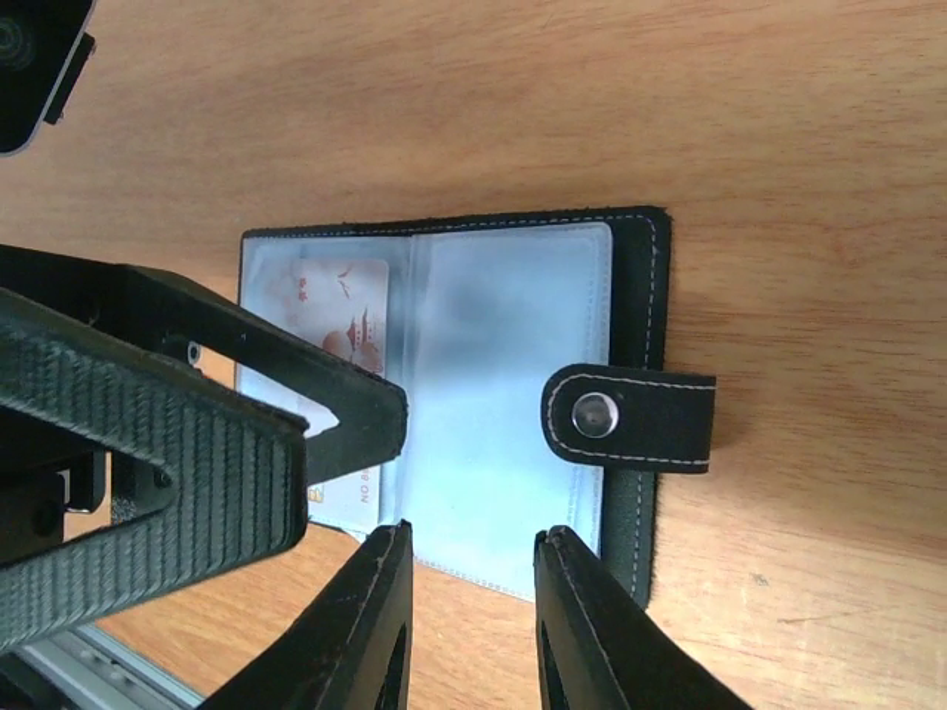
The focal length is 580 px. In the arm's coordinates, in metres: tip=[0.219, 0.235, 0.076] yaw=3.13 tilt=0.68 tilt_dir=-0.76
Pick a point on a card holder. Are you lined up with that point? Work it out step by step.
Card holder: pixel (505, 299)
Spot straight below the gripper: (592, 485)
Offset right in the image ≈ -0.025 m
Offset up in the image ≈ 0.048 m
Image right, in the arm's axes = (cos(yaw), sin(yaw)) = (cos(3.13), sin(3.13)) = (-1.000, 0.012)
Image up, in the arm's axes = (-sin(yaw), cos(yaw)) = (-0.012, -1.000)
Move = offset right · image right + offset up · image up = -0.025 · (-1.000, 0.012) + 0.048 · (-0.012, -1.000) = (0.024, -0.048) m
Goal = tip + move = (0.219, 0.235) + (0.024, -0.048) = (0.243, 0.187) m
Distance to move = √(0.024² + (-0.048)²) = 0.054 m
Lined up (within 0.02 m)? 0.054 ≥ 0.02, so no
